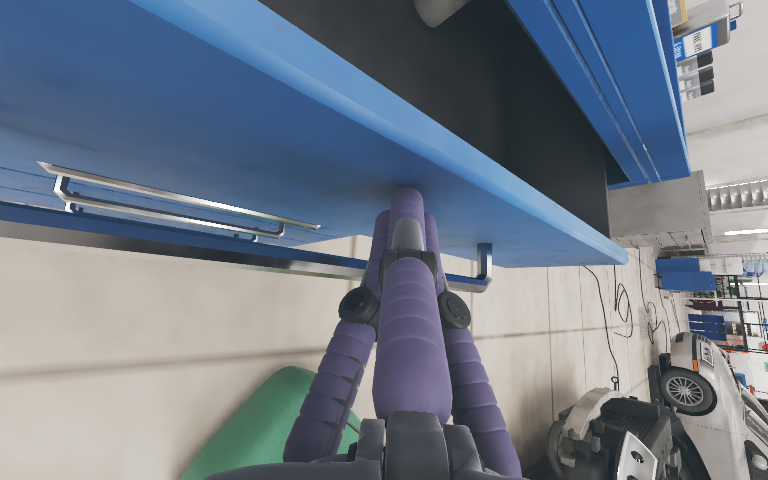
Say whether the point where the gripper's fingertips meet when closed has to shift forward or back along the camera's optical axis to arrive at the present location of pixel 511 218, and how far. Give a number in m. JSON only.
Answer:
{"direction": "forward", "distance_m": 0.037}

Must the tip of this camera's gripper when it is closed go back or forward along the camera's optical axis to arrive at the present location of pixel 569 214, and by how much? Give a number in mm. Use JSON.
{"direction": "forward", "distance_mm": 61}

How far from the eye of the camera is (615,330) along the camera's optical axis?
13.301ft

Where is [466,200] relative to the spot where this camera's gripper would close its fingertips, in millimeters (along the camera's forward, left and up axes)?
(12, -29, 14)

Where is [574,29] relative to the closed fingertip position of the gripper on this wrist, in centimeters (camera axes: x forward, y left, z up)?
(1.8, -8.4, 9.8)

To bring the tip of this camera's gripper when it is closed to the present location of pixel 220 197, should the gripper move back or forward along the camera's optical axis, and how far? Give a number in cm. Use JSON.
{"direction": "forward", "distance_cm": 3.2}

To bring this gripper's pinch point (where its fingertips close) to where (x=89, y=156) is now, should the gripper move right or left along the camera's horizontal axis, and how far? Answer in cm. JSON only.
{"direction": "left", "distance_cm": 12.5}

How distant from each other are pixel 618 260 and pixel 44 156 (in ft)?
1.301

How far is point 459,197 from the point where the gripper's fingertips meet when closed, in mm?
30

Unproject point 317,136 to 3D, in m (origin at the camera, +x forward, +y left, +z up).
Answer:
(0.093, 0.020, 0.032)

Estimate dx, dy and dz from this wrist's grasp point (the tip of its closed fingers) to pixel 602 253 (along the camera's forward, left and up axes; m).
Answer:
(0.124, -0.174, -0.016)

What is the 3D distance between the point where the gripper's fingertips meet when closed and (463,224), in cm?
6.9

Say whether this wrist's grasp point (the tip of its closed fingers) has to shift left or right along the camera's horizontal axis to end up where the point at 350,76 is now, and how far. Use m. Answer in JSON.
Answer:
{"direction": "left", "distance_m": 0.018}

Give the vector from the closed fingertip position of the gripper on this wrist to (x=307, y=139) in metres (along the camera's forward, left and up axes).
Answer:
(-0.036, 0.033, 0.026)

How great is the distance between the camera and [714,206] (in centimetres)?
279.2

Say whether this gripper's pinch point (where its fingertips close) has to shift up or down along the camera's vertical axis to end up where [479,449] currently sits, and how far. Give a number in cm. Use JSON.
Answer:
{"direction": "down", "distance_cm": 5.8}

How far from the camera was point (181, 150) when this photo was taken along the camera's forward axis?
10.8cm

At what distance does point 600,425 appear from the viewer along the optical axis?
1.774 m

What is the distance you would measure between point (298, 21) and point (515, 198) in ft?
0.639

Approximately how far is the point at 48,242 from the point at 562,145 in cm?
43.2
